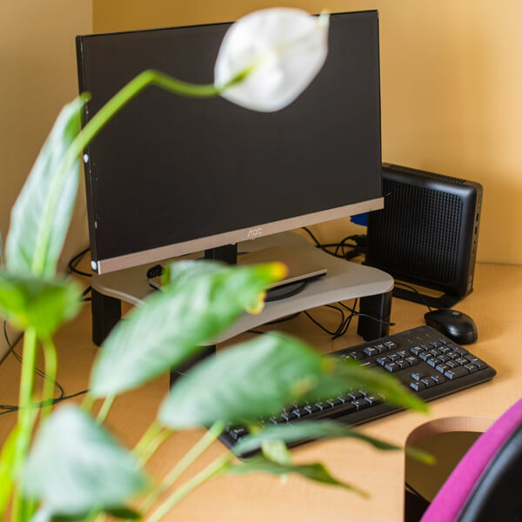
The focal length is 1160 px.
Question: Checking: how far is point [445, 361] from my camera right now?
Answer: 1.68 m

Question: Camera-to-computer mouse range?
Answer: 1.79 m

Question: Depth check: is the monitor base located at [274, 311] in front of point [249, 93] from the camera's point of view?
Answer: Nope

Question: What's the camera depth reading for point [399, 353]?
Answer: 1.69 m

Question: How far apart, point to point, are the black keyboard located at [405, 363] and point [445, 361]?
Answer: 0.06 m

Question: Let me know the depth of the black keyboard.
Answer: 1.67 m

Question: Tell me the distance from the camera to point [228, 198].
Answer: 1.67 m

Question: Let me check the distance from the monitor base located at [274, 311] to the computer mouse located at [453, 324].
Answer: 0.30 m

